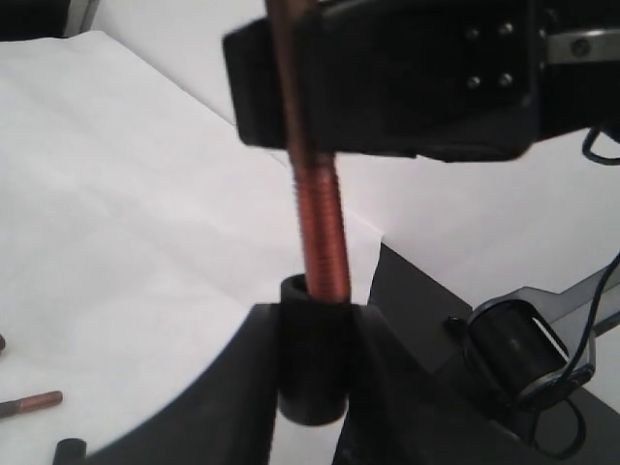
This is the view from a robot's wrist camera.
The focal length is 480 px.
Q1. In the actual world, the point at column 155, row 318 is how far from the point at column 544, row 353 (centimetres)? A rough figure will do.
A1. 33 centimetres

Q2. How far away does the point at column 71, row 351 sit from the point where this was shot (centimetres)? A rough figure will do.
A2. 35 centimetres

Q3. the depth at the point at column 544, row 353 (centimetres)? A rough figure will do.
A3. 40 centimetres

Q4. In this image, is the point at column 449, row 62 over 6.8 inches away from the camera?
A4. no

